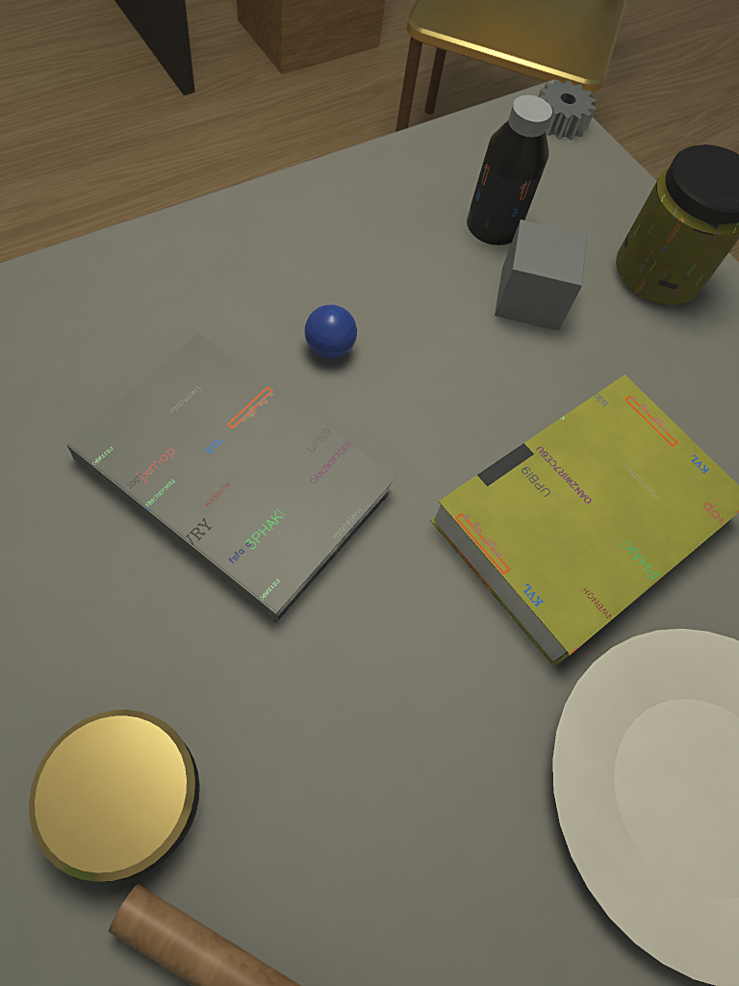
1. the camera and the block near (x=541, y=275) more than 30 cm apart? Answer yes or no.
Yes
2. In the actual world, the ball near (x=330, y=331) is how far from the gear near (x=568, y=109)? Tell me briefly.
Going straight from the ball near (x=330, y=331) to the gear near (x=568, y=109) covers 36.6 cm.
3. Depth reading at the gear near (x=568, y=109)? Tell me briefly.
The gear near (x=568, y=109) appears at a camera distance of 70.5 cm.
